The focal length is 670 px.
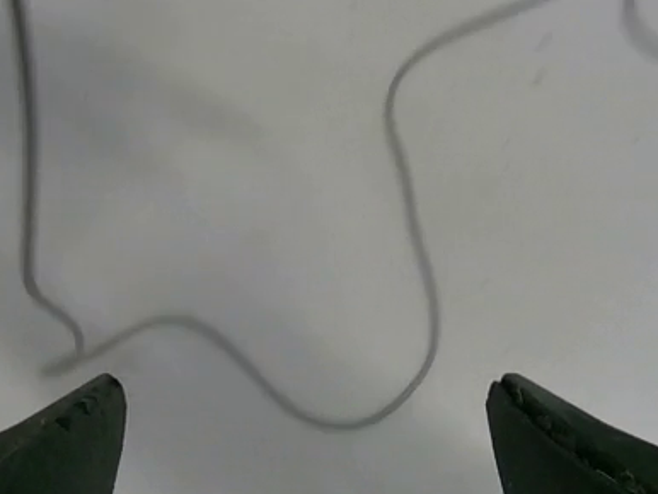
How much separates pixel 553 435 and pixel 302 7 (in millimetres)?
439

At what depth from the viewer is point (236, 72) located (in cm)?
48.8

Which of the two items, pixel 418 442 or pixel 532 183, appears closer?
pixel 418 442

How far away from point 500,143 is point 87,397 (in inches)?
13.77

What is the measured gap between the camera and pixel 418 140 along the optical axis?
17.25 inches

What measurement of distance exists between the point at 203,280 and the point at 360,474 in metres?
0.16

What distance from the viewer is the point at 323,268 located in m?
0.42

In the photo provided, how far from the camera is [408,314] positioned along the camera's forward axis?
15.76 inches

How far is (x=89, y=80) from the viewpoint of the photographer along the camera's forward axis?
0.52m

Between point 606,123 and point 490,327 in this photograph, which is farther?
point 606,123

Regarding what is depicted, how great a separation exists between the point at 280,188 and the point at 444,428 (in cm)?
18.7

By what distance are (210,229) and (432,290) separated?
15.4cm

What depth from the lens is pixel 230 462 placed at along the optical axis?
39.3cm

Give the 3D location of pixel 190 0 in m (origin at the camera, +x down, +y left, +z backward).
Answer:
(-0.188, 0.106, -0.521)

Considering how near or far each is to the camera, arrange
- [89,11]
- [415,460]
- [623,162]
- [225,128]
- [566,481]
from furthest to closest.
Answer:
[89,11] > [225,128] > [623,162] > [415,460] > [566,481]

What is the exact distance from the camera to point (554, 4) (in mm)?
450

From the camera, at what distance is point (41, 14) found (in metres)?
0.55

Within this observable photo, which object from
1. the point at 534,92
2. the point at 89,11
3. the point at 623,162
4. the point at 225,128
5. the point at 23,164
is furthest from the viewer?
the point at 89,11

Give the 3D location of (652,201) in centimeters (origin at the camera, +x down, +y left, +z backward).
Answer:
(-2.6, -18.7, -39.2)

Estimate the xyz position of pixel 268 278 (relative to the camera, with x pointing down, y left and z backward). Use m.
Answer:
(0.021, 0.039, -0.428)

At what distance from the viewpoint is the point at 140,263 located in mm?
453

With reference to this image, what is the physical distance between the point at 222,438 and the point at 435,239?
0.582ft

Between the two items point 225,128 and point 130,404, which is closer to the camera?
point 130,404
